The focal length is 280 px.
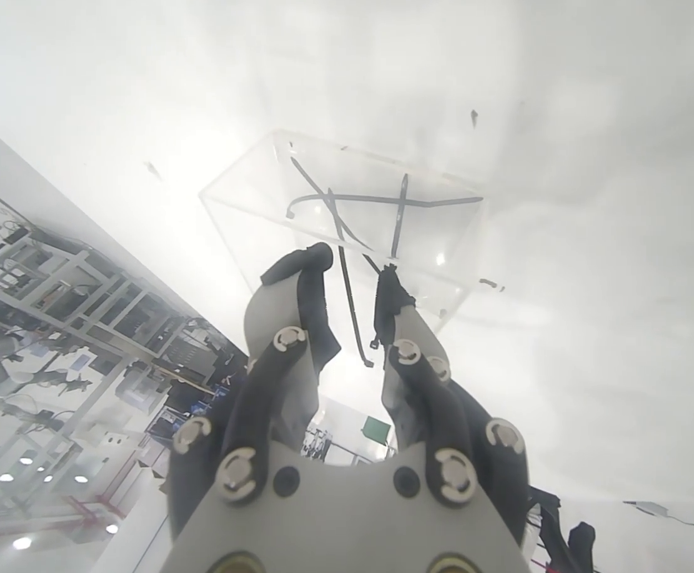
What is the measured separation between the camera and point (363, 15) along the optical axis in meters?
0.08

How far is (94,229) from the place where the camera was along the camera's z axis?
8.425ft

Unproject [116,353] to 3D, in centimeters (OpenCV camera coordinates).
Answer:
(-310.7, 89.7, 382.4)

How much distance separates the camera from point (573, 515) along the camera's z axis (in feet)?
9.81

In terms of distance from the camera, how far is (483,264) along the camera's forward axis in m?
0.13

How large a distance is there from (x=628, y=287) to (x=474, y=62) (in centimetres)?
10.0

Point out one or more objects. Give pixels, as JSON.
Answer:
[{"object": "clear box", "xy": [377, 158]}]

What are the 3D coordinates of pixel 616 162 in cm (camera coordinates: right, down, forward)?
(7.6, -3.5, 7.7)

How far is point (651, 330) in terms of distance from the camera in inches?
4.52

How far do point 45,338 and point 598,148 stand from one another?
4.67 metres

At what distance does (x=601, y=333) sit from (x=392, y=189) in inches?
4.67

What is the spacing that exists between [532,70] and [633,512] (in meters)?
4.25

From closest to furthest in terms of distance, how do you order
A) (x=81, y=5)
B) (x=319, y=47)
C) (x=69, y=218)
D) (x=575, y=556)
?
(x=319, y=47) → (x=81, y=5) → (x=575, y=556) → (x=69, y=218)

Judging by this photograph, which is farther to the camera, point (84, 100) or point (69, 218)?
point (69, 218)

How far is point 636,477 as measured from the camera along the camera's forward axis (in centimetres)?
24.5

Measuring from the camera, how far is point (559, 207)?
3.66 inches

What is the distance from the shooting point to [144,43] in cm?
11.4

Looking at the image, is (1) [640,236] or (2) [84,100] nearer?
(1) [640,236]
